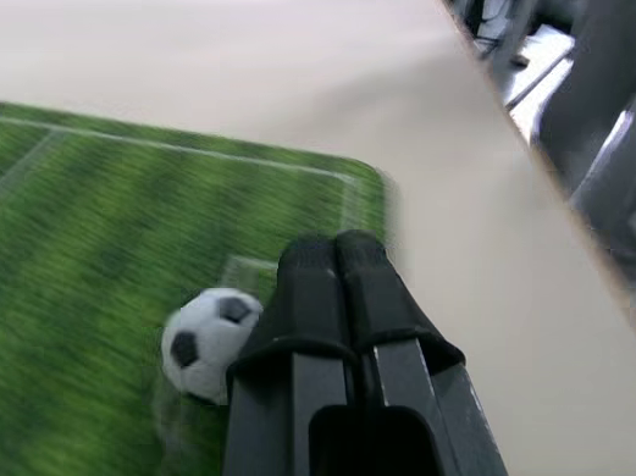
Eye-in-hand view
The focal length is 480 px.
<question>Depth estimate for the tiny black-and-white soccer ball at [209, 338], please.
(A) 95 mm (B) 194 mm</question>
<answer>A</answer>
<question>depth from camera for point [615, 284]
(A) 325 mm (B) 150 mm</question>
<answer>B</answer>
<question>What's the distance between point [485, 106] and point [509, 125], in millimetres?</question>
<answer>19 mm.</answer>
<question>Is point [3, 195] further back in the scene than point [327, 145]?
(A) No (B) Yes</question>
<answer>A</answer>
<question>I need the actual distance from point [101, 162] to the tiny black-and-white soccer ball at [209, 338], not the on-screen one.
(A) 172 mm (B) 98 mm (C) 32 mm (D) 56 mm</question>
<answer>B</answer>
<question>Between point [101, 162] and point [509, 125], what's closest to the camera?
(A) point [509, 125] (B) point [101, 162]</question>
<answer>B</answer>
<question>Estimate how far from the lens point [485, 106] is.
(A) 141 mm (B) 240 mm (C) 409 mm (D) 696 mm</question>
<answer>B</answer>
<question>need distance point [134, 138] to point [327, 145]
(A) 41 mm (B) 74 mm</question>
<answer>B</answer>
